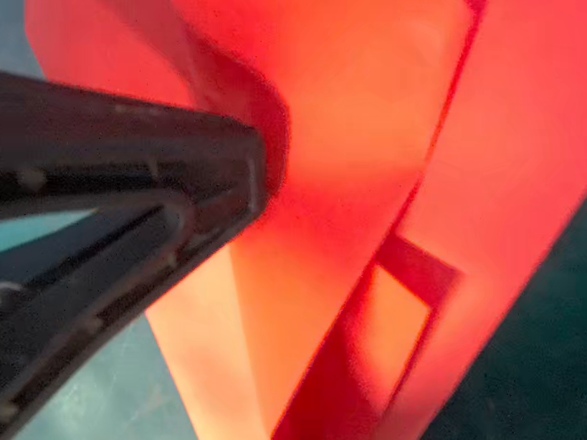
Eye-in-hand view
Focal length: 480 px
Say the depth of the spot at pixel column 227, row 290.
Close to 9.1 centimeters.
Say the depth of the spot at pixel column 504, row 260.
Close to 6.5 centimeters.
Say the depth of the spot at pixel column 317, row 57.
Close to 6.7 centimeters.
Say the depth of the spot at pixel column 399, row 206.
Close to 6.8 centimeters.
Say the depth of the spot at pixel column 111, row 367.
Close to 12.9 centimeters.
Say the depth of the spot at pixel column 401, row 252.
Close to 7.1 centimeters.
